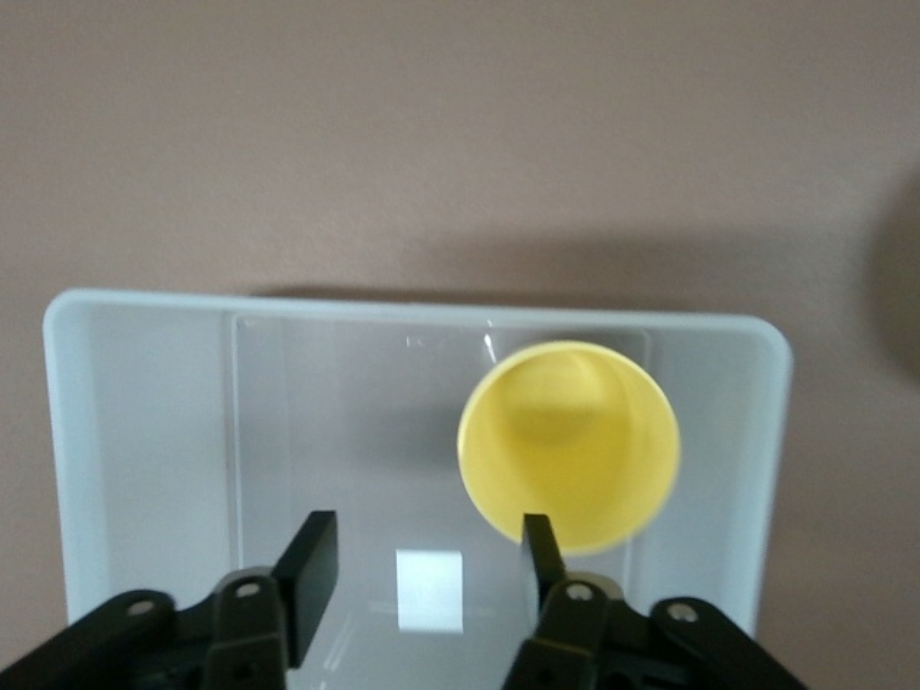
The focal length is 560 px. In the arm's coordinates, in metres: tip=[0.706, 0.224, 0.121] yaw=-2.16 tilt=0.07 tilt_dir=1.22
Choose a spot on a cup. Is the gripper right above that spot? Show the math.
Cup: at (569, 437)
Spot straight below the gripper: (462, 445)
Error right in the image ≈ 0.054 m
Error up in the image ≈ 0.005 m
Image right, in the arm's axes = (cos(yaw), sin(yaw)) = (cos(-2.16), sin(-2.16)) = (-0.556, -0.831)
Image up, in the arm's axes = (-sin(yaw), cos(yaw)) = (0.831, -0.556)
Move = error right × image right + error up × image up = 0.054 × (-0.556, -0.831) + 0.005 × (0.831, -0.556) = (-0.026, -0.048) m
New position = tip + move = (0.706, 0.224) + (-0.026, -0.048) = (0.680, 0.176) m
Length of the move = √((-0.026)² + (-0.048)²) = 0.055 m
Lined up (within 0.02 m)? 0.055 ≥ 0.02, so no
